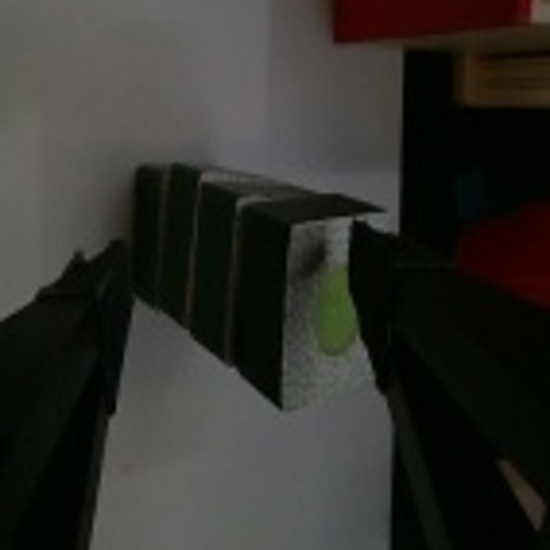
[request] Need depth of pixel (304, 83) from the camera. I need it in millimetres.
[reply] 264 mm
[request] In this image, which is closer: pixel (261, 238) or pixel (36, 412)?
[reply] pixel (36, 412)
[request] Estimate the camera's range to pixel (114, 234). I need it in millimetres.
[reply] 220 mm
[request] Distance from camera: which is greater, pixel (257, 234) or pixel (393, 149)?
[reply] pixel (393, 149)
[request] Find the real distance, not the image one, between pixel (257, 234) and pixel (114, 234). I need it in millimetres.
[reply] 78 mm
[request] Compute the depth of pixel (338, 238) in camera coordinates. I need it in millimetres.
[reply] 161 mm
